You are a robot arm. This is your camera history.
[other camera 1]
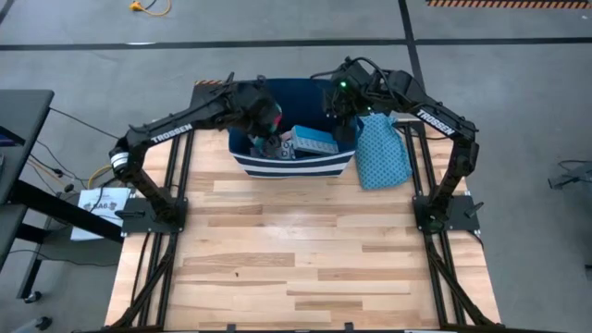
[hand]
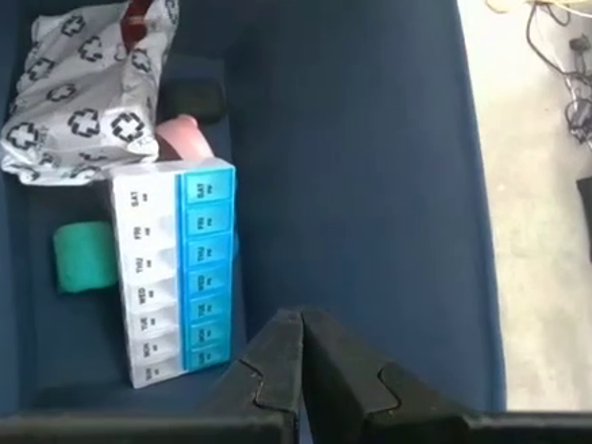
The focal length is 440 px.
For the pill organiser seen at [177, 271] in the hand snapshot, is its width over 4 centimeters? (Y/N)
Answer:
Y
